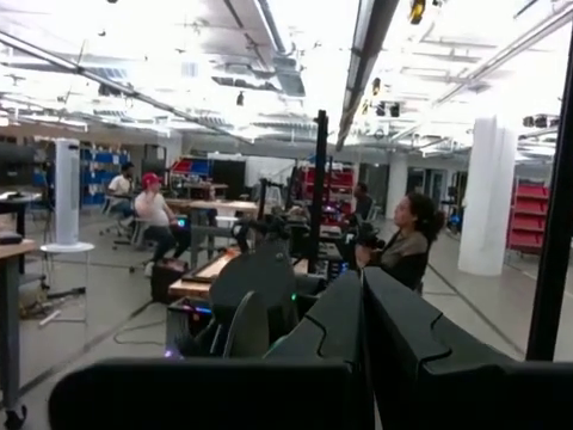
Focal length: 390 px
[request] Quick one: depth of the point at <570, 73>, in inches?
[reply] Around 23.9 in.
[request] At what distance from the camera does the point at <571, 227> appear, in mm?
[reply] The point at <571, 227> sits about 614 mm away.
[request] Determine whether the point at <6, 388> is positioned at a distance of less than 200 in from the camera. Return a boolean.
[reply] true
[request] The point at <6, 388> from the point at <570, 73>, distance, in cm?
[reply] Straight line: 266.8 cm.
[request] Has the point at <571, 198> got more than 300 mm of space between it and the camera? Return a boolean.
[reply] true
